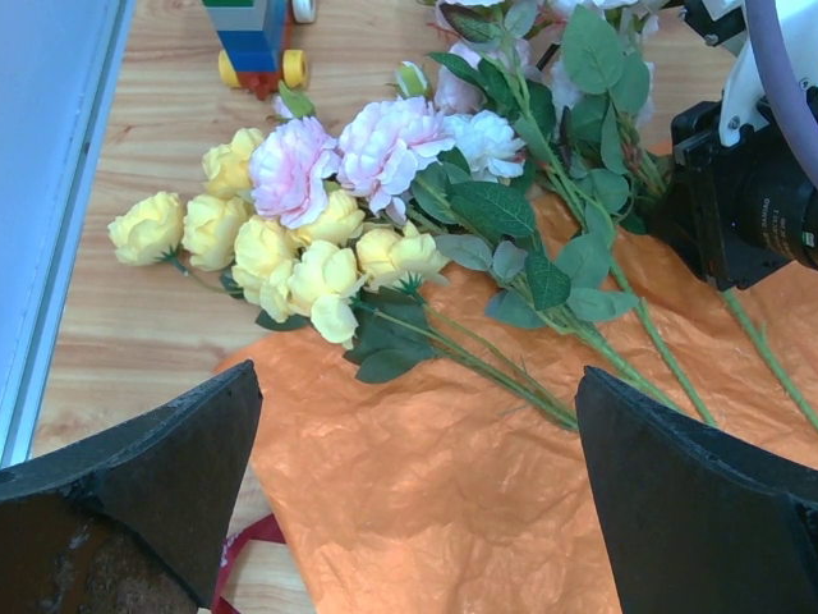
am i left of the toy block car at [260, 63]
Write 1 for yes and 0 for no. 0
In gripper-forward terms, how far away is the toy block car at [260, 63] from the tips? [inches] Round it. About 12 in.
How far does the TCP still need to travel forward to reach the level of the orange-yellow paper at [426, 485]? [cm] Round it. About 5 cm.
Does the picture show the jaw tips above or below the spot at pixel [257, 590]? Above.
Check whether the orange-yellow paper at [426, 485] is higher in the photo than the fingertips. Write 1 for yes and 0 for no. 0.
